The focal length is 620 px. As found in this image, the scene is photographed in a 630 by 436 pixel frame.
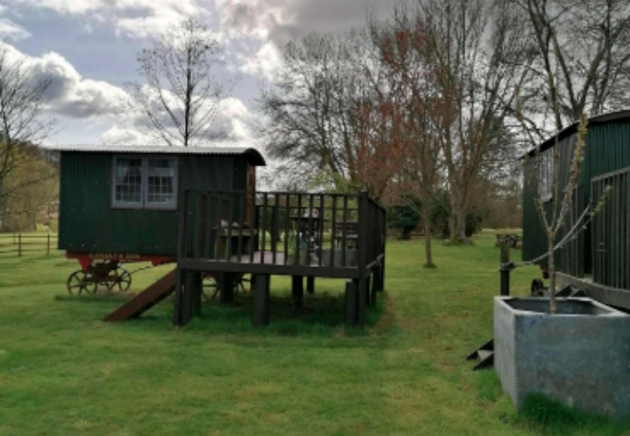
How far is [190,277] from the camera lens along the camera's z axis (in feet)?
30.3

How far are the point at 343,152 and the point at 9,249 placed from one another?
19.2m

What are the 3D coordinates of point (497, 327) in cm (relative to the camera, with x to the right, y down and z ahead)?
(168, 101, 573)

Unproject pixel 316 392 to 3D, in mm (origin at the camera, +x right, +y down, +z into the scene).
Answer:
(11, 1638, 5820)

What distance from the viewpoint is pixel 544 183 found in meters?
11.3

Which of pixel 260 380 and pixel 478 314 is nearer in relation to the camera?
pixel 260 380

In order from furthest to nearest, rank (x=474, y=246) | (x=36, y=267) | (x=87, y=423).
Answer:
(x=474, y=246) → (x=36, y=267) → (x=87, y=423)

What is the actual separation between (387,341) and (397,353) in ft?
2.54

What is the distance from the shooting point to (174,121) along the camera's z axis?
1121 inches

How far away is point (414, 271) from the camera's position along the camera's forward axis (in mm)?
20141

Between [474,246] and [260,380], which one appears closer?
[260,380]

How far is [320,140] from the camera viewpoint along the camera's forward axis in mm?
38469

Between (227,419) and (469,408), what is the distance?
2063mm

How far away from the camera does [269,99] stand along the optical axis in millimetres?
39406

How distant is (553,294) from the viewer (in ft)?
17.2

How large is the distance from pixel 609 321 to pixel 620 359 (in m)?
0.30

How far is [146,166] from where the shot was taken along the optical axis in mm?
12344

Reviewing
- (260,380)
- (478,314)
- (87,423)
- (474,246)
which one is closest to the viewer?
(87,423)

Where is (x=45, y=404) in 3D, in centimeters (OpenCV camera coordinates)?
(-230, 159, 530)

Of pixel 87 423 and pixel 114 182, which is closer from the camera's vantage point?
pixel 87 423

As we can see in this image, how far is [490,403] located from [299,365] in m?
2.26

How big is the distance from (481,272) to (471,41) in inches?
577

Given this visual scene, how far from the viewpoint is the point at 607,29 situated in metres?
23.4
